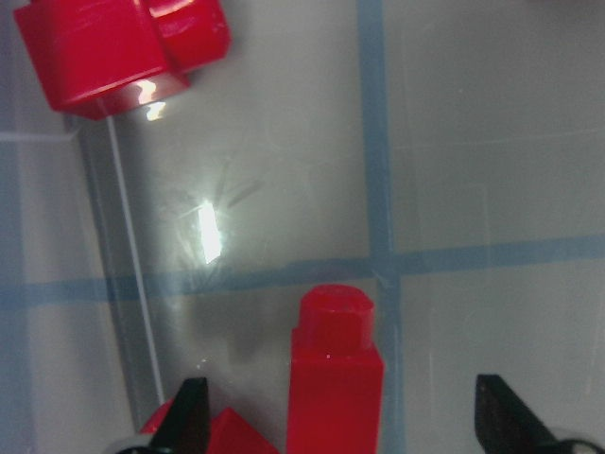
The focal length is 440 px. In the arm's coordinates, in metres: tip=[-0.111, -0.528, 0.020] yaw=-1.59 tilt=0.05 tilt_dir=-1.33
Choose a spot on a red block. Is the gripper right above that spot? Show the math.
Red block: at (337, 369)
Spot straight below the gripper: (339, 386)
Offset right in the image: about -0.002 m
Offset up in the image: about 0.013 m
Image right, in the arm's axes = (cos(yaw), sin(yaw)) = (cos(-1.59), sin(-1.59)) = (-0.019, -1.000)
Image up, in the arm's axes = (-sin(yaw), cos(yaw)) = (1.000, -0.019)
Move = offset right * image right + offset up * image up = -0.002 * (-0.019, -1.000) + 0.013 * (1.000, -0.019) = (0.013, 0.002) m
New position = tip + move = (-0.111, -0.528) + (0.013, 0.002) = (-0.098, -0.526) m
Distance to move = sqrt(0.013^2 + 0.002^2) = 0.013 m
Lined up (within 0.02 m)? 0.013 < 0.02, so yes
